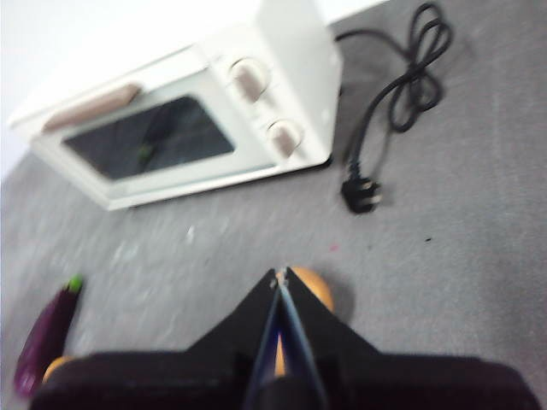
the purple eggplant distance along gripper axis:
244 mm.
the cream-white Toshiba oven depth estimate:
401 mm.
lateral move to align with the purple eggplant:
Left 273 mm.
the cream-white Toshiba oven horizontal offset from tool tip:
Left 100 mm.
Up or down in image to aim the jaws at the purple eggplant:
Down.
